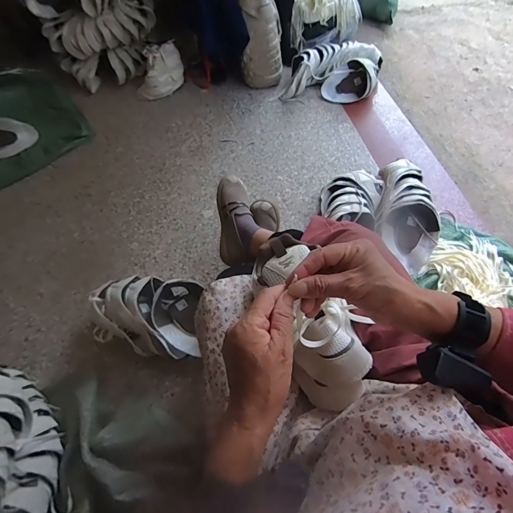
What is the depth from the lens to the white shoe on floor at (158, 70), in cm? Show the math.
Opposite edges: (161, 43), (161, 98)
True size across the line of sight: about 23.8 cm
Size in pixels = 98 - 43 = 55 px
Focal length: about 310 px
Distance = focal length * true size / size in pixels = 310 * 23.8 / 55 = 134.1 cm
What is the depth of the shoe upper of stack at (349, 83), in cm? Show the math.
Opposite edges: (324, 99), (378, 66)
True size across the line of sight: about 26.1 cm
Size in pixels = sqrt((378 - 324)^2 + (99 - 66)^2) = 63 px
Distance = focal length * true size / size in pixels = 310 * 26.1 / 63 = 128.4 cm
